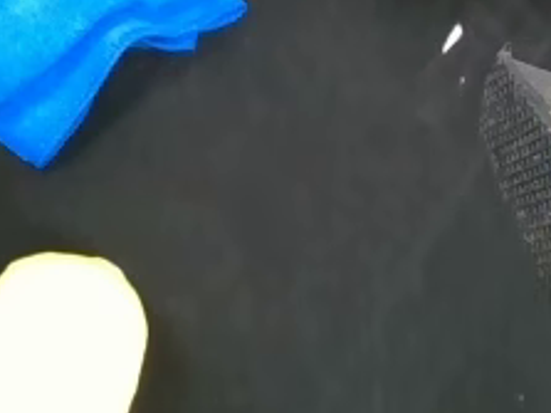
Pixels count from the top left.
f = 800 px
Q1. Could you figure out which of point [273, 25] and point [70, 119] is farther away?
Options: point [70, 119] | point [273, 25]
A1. point [273, 25]

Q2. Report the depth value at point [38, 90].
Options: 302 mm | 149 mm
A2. 302 mm

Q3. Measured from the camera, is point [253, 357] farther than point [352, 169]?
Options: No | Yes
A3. No

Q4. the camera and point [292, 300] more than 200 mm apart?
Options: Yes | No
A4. Yes

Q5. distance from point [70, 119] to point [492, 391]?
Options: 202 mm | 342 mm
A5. 202 mm

